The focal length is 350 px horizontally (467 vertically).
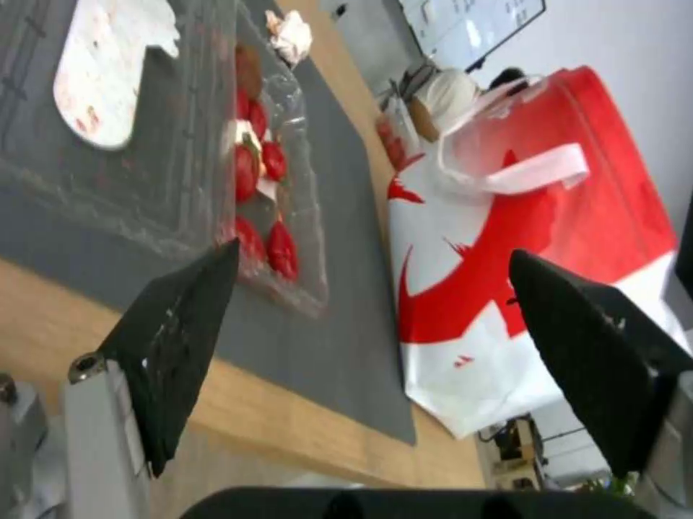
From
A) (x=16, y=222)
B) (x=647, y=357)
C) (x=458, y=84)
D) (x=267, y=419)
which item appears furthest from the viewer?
(x=458, y=84)

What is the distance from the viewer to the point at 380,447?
328 millimetres

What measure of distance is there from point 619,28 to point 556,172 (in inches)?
133.02

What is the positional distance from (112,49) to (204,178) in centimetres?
7.1

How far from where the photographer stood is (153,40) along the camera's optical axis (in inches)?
8.88

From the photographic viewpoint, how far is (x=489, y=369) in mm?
384

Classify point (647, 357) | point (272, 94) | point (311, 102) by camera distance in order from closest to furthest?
point (647, 357), point (272, 94), point (311, 102)

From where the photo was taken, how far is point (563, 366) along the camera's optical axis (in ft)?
0.32

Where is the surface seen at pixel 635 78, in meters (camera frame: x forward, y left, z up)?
(2.862, -2.389, 1.127)

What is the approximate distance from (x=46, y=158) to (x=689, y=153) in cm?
430.3

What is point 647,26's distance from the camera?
8.850 feet

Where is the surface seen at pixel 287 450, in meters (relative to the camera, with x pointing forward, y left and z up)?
(0.224, 0.037, -0.092)

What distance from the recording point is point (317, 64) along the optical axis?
20.86 inches

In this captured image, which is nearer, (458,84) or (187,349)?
(187,349)

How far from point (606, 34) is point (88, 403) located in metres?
3.73

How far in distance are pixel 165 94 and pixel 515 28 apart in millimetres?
3556

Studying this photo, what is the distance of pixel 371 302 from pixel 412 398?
3.88 inches

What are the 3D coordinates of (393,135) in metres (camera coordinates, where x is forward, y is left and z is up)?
(0.775, -0.104, 0.208)

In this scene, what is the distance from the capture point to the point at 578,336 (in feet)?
0.30

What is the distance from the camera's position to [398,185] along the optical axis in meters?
0.51

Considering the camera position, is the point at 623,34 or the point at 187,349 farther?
the point at 623,34

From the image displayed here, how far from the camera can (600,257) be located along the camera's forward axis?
32.7 cm

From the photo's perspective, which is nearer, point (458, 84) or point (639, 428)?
point (639, 428)
